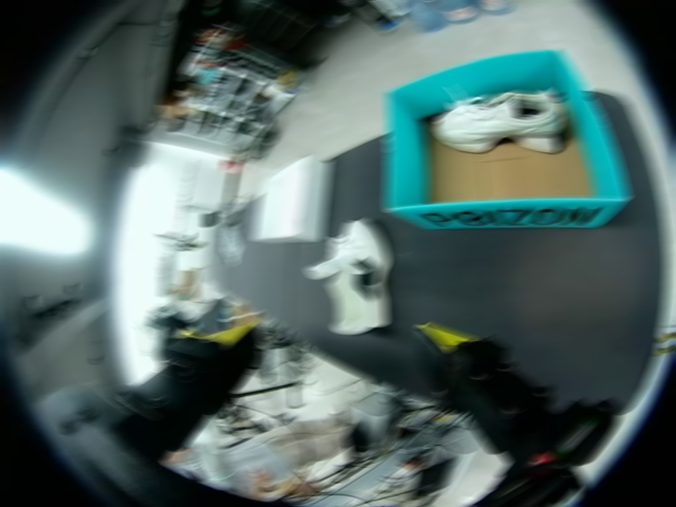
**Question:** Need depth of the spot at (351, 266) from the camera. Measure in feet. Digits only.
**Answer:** 1.7

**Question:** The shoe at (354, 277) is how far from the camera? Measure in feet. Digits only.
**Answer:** 1.7

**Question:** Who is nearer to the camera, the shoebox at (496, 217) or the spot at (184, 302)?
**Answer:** shoebox at (496, 217)

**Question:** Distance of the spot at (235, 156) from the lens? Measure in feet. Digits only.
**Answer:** 14.4

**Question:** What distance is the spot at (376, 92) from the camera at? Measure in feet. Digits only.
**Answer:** 5.6

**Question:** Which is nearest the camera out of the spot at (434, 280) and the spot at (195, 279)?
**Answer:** spot at (434, 280)

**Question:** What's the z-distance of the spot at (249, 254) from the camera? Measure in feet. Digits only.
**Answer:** 4.2

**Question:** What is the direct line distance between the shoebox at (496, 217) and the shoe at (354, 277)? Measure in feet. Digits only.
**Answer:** 1.1

